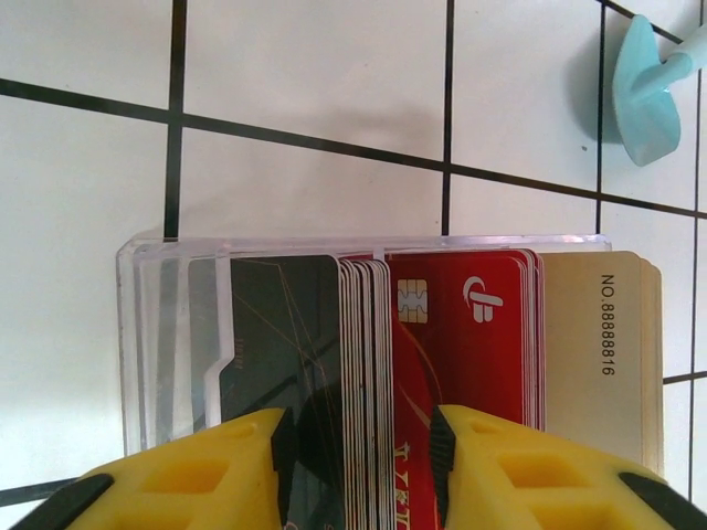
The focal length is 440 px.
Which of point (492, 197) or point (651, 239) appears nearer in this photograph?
point (492, 197)

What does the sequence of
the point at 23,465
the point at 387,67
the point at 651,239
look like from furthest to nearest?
the point at 651,239 > the point at 387,67 > the point at 23,465

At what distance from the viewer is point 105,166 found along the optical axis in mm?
115

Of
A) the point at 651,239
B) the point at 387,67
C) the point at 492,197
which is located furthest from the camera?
the point at 651,239

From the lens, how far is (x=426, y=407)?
0.094 metres

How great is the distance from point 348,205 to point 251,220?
1.36 inches

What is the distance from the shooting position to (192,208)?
0.414 ft

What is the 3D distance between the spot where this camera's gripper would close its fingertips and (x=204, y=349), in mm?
58

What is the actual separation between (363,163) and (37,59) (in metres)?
0.096

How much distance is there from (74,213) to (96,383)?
0.045 metres

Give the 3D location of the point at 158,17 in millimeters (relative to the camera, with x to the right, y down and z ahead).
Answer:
(-55, -71, 121)

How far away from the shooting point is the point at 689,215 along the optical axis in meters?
0.264

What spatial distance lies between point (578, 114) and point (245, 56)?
16.3 centimetres

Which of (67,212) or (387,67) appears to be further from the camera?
(387,67)

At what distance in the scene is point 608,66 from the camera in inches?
8.76

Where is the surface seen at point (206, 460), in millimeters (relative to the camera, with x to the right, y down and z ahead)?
(-24, 31, 70)

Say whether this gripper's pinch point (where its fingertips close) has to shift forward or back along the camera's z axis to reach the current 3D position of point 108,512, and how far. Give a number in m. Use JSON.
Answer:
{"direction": "back", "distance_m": 0.037}

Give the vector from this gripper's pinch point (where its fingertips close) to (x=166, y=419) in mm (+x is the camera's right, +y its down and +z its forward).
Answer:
(-55, 8, 30)

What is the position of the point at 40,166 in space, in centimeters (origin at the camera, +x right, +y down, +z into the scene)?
(-7.9, -2.6, 10.9)

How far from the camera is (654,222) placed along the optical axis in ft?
0.804

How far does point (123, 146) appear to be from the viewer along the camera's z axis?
4.62 inches

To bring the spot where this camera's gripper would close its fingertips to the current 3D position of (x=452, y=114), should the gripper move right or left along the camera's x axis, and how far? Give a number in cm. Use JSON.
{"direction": "right", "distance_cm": 3.7}

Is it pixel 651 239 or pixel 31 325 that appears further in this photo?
pixel 651 239

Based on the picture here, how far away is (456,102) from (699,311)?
8.74 inches

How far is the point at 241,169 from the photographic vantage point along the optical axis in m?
0.133

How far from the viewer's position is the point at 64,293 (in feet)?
0.365
